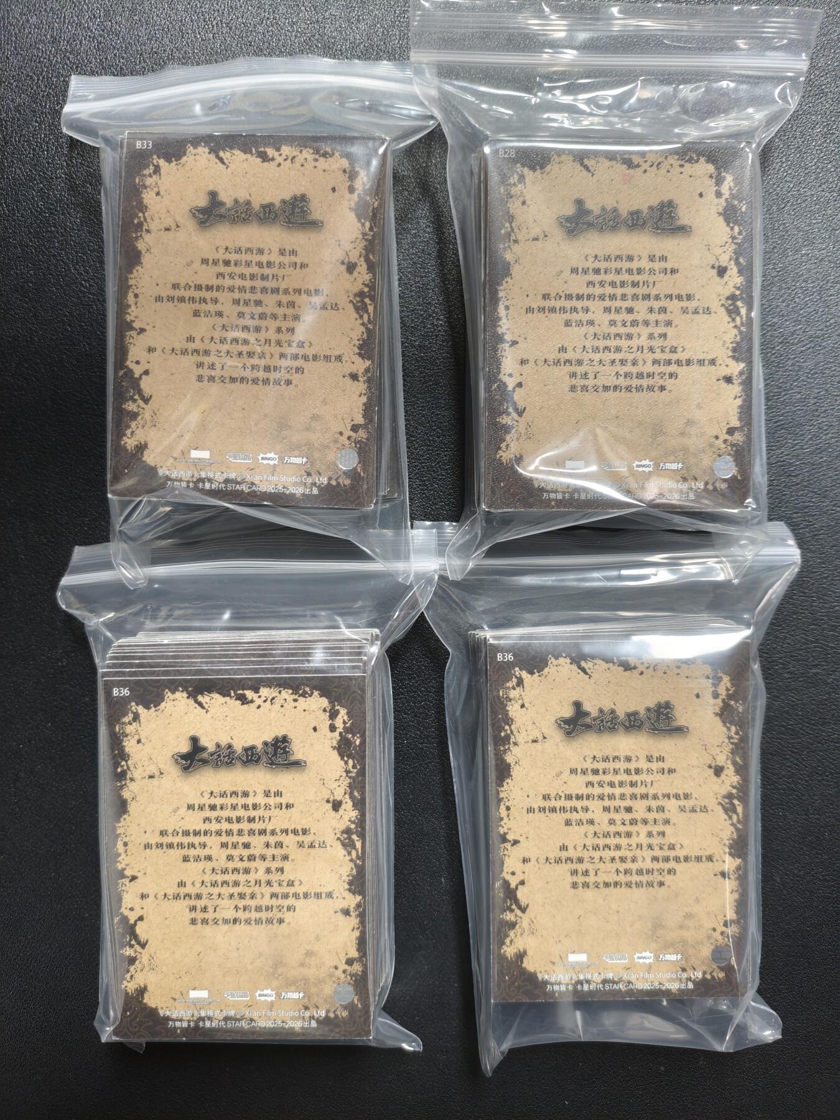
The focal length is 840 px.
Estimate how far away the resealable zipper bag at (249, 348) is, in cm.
20.8
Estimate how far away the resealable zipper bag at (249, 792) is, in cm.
21.0
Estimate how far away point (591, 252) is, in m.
0.20
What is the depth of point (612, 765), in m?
0.20
